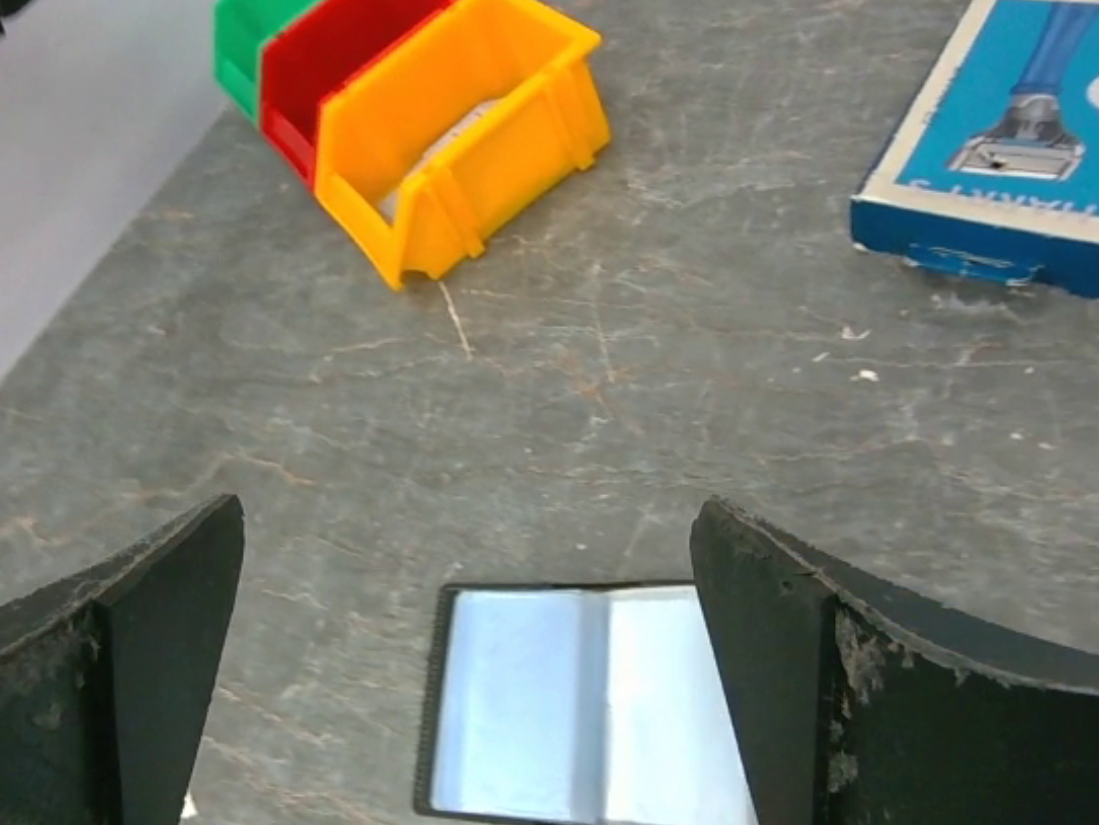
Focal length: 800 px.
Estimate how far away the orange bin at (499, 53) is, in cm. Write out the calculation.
Physical size ≈ 19.0 cm
Edges: (342, 226), (587, 29)
Size in pixels = √((587 - 342)² + (226 - 29)²) = 314 px
Depth = focal length × physical size / size in pixels = 800 × 19.0 / 314 = 48.4 cm
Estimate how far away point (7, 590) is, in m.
0.522
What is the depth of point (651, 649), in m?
0.336
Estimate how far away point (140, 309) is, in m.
0.621
